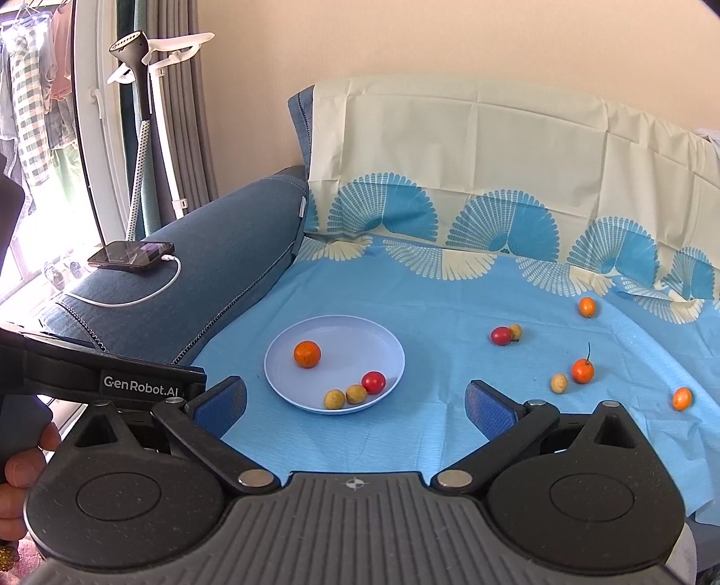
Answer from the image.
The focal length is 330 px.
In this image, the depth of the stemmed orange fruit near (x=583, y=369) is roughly 0.418 meters.
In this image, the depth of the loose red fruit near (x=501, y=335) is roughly 0.505 meters.
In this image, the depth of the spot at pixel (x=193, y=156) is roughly 0.977 meters.
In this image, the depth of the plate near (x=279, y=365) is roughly 0.472 meters.
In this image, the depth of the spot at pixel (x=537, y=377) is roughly 0.446 meters.
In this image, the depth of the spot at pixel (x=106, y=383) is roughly 0.117 meters.
